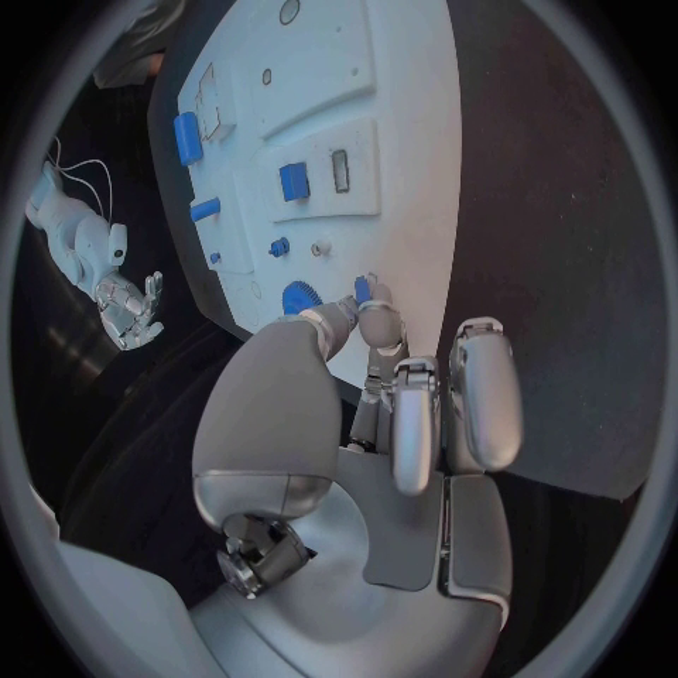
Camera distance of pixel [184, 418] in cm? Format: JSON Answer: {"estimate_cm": 52.4}
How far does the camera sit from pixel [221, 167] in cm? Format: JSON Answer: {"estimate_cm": 17.8}
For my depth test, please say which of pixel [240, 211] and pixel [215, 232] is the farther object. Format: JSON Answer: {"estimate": "pixel [215, 232]"}
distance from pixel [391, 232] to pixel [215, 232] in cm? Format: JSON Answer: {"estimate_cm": 25.1}
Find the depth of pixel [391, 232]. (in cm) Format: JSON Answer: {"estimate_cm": 12.8}
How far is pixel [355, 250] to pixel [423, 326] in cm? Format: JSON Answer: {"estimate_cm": 7.6}
